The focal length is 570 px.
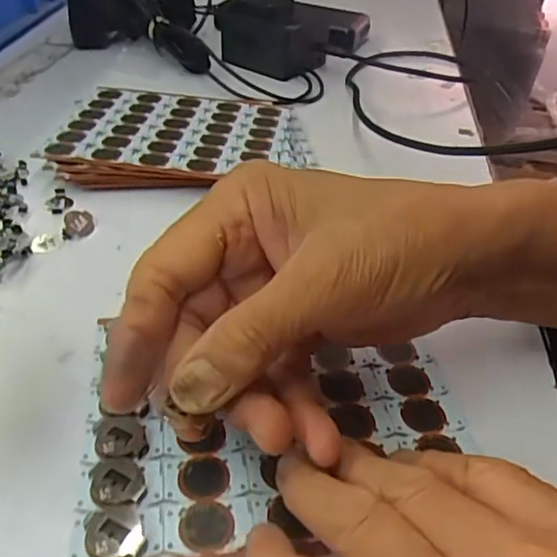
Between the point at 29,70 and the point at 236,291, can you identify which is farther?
the point at 29,70

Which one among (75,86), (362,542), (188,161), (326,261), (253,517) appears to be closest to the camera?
(362,542)

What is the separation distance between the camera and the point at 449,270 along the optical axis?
7.57 inches

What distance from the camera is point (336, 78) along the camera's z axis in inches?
21.09

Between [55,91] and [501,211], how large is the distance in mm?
383

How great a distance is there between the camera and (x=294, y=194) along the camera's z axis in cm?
19.5

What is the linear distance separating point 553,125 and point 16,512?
2.380 meters

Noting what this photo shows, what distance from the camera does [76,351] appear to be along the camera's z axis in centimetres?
25.2

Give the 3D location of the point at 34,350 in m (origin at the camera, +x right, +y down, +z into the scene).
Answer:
(-0.108, 0.032, 0.253)

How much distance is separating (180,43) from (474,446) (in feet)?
1.370

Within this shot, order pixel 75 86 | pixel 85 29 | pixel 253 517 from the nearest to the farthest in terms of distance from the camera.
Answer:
pixel 253 517 < pixel 75 86 < pixel 85 29

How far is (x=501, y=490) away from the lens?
15.9 cm

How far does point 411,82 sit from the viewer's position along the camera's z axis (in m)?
0.505

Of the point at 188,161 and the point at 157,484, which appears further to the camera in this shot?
the point at 188,161

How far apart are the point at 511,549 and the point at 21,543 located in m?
0.150

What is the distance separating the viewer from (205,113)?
0.412 m

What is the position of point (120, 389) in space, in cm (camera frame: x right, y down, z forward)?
(-5.1, 3.6, 18.6)

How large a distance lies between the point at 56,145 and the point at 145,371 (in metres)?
0.225

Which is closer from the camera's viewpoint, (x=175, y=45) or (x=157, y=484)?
(x=157, y=484)

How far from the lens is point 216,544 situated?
0.622ft

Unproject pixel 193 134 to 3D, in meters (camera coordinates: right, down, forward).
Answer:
(-0.057, -0.097, 0.386)

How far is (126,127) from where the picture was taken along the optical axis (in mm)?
387
